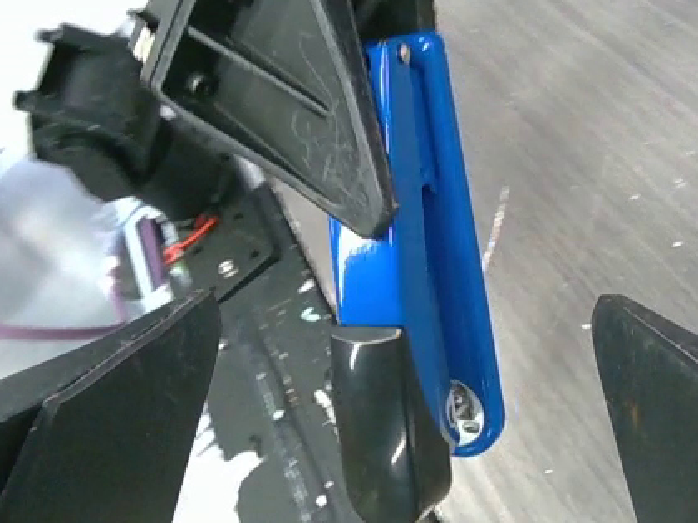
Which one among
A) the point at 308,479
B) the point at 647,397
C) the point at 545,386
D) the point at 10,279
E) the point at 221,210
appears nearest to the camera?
the point at 647,397

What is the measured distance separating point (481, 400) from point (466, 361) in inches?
0.58

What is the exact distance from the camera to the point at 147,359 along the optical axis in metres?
0.116

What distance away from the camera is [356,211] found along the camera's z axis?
18.3cm

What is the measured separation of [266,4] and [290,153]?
0.043 m

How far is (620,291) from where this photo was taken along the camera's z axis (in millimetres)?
310

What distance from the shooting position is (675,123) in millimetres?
325

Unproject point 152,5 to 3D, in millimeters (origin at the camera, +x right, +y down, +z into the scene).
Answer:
(-57, -75, 193)

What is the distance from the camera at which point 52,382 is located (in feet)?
0.317

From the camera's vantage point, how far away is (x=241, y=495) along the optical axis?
1.272ft

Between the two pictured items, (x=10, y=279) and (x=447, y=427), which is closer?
(x=447, y=427)

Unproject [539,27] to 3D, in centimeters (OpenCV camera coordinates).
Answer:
(12.2, -15.0, 40.1)

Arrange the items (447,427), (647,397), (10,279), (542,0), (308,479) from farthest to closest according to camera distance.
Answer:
(10,279) > (542,0) > (308,479) > (447,427) > (647,397)

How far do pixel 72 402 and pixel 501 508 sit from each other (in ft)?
0.845

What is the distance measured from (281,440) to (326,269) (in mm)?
107

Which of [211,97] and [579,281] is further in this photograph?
[579,281]

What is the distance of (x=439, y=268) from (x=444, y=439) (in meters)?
0.055

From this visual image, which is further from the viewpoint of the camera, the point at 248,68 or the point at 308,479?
the point at 308,479

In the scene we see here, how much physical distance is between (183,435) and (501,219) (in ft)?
0.869

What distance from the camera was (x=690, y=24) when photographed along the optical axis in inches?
13.45

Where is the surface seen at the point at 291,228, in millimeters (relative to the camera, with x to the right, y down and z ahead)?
(-39, -23, 457)

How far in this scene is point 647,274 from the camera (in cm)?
30.6

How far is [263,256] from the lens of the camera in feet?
1.463
